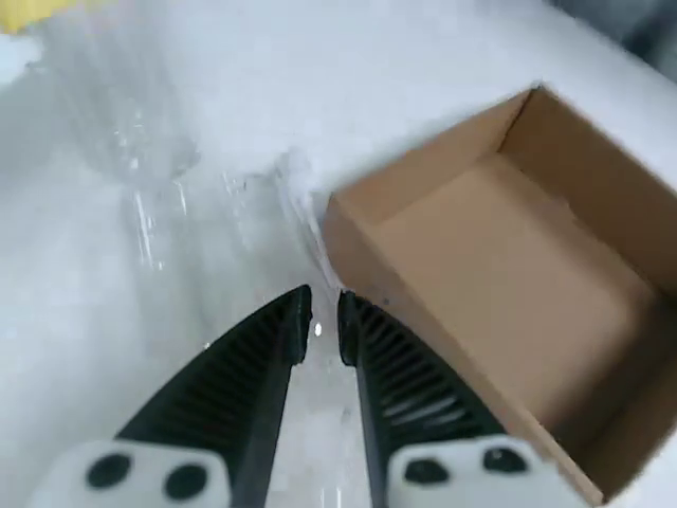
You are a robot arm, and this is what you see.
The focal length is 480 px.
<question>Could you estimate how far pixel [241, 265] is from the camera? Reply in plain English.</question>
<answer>The depth is 10.4 inches.</answer>
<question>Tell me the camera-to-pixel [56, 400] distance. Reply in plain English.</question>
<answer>Its depth is about 8.3 inches.</answer>
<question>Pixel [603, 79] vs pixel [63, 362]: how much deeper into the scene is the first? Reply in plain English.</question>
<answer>About 7.5 inches.</answer>
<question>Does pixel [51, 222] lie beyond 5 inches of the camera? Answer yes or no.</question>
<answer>Yes.</answer>
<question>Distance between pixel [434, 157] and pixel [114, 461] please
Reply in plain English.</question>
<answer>About 9.1 inches, straight-line.</answer>
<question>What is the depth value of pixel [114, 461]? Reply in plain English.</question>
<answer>Roughly 2.9 inches.</answer>
